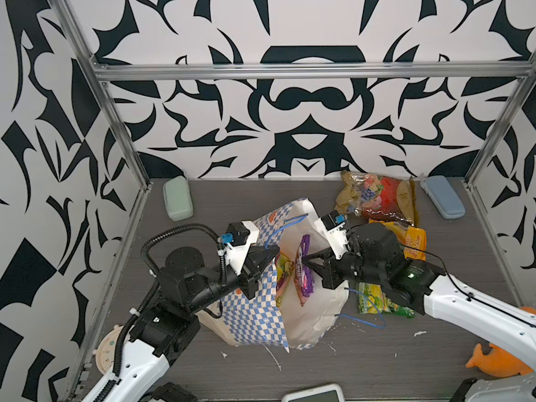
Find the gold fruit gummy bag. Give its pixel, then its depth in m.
(359, 194), 1.142 m
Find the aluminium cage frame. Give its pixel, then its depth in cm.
(529, 69), 93.8 cm
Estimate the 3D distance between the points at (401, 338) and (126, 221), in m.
0.95
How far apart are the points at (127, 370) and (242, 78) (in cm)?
79.5
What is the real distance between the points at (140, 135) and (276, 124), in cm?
45.5
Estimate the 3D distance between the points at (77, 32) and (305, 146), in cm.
69.5
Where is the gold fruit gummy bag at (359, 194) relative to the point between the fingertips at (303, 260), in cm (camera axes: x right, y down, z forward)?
19.5, -16.9, 37.7
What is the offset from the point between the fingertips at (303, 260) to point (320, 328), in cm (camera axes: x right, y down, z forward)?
3.7, 14.7, -1.1
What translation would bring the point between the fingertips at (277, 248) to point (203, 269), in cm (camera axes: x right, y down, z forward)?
-10.6, 1.6, -16.2
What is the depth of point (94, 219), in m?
0.99
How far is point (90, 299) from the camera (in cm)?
96.4
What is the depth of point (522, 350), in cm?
46.1
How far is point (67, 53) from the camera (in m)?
0.89
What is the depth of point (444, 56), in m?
0.95
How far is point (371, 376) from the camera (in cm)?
82.1
